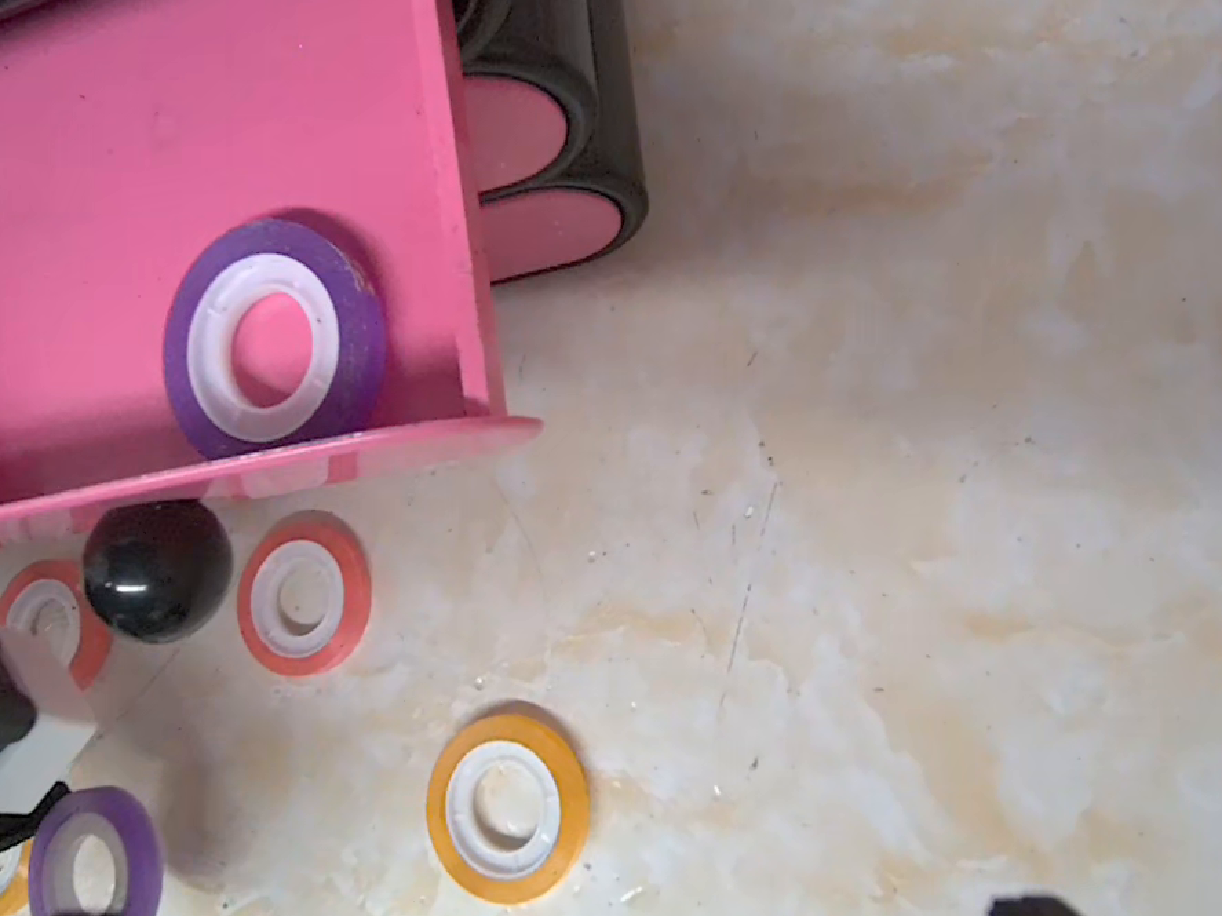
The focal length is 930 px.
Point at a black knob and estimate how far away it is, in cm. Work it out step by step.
Position in the image: (153, 548)
Edges: (85, 579), (233, 565)
Size in pixels = sqrt((233 - 85)^2 + (579 - 565)^2) = 149 px
True size ≈ 3.1 cm
Distance from the camera = focal length * true size / size in pixels = 930 * 3.1 / 149 = 19.3 cm
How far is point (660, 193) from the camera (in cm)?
33.5
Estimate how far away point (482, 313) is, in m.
0.18
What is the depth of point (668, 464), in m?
0.32
